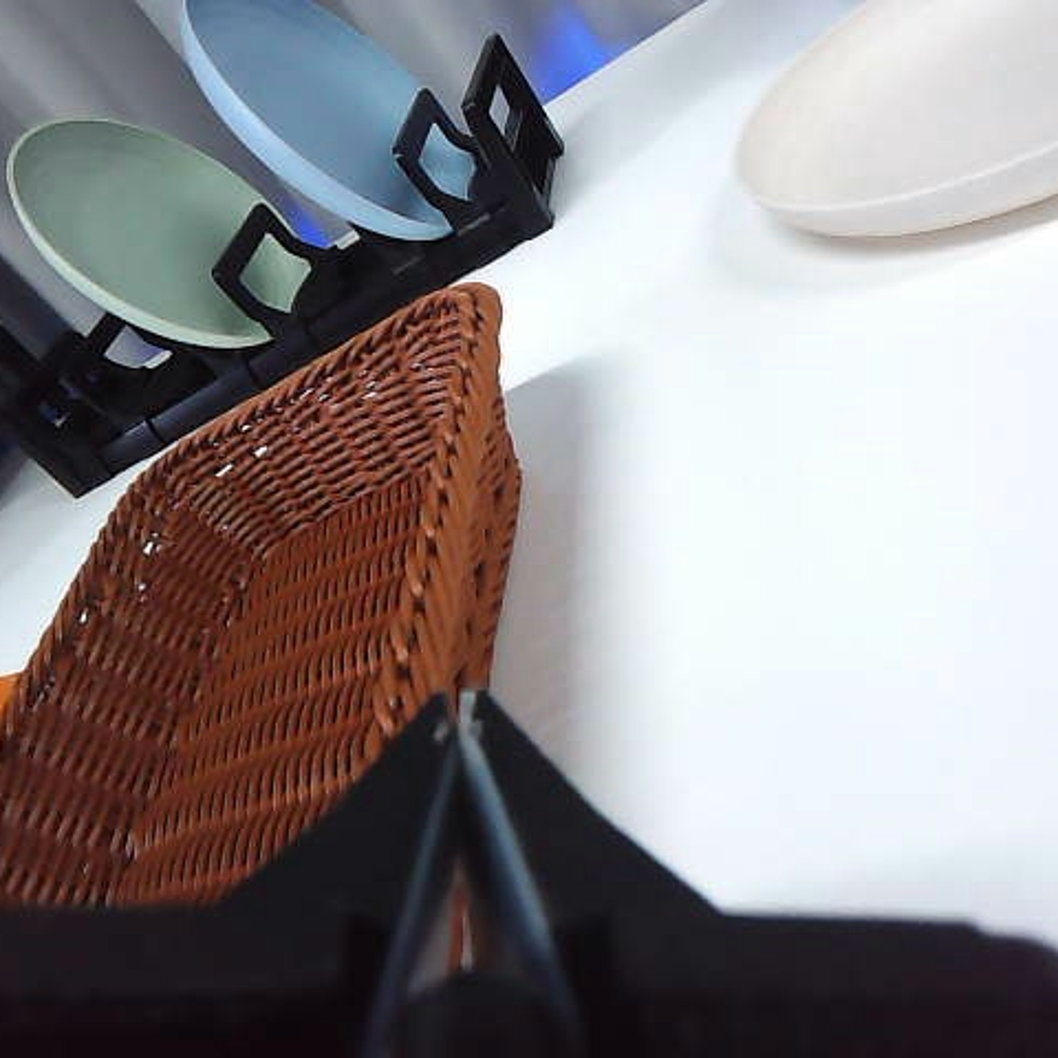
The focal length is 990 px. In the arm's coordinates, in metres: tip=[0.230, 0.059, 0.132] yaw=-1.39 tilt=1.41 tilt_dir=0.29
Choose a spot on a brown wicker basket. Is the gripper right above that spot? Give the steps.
Brown wicker basket: pixel (278, 642)
Where the gripper would land: below the image
Gap right in the image ≈ -0.136 m
Gap up in the image ≈ 0.205 m
Image right, in the arm's axes = (cos(yaw), sin(yaw)) = (cos(-1.39), sin(-1.39)) = (0.180, -0.984)
Image up, in the arm's axes = (-sin(yaw), cos(yaw)) = (0.984, 0.180)
Move = gap right · image right + gap up · image up = -0.136 · (0.180, -0.984) + 0.205 · (0.984, 0.180) = (0.177, 0.171) m
Target = tip + move = (0.230, 0.059) + (0.177, 0.171) = (0.407, 0.230) m
Distance to move = √(0.177² + 0.171²) = 0.246 m
Lined up (within 0.02 m)? 0.246 ≥ 0.02, so no
